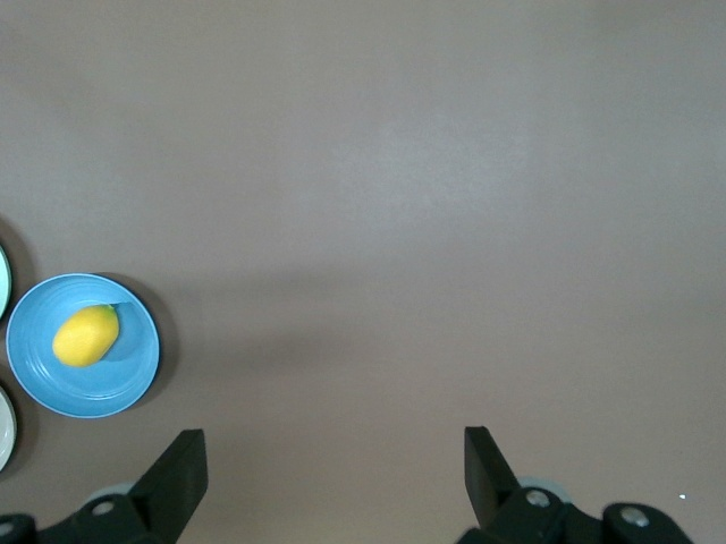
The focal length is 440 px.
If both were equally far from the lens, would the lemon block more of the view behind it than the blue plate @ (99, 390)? No.
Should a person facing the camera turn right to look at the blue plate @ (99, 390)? Yes.
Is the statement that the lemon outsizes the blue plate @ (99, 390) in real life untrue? Yes.
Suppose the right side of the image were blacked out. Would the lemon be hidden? No.
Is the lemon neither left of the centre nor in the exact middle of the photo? No.
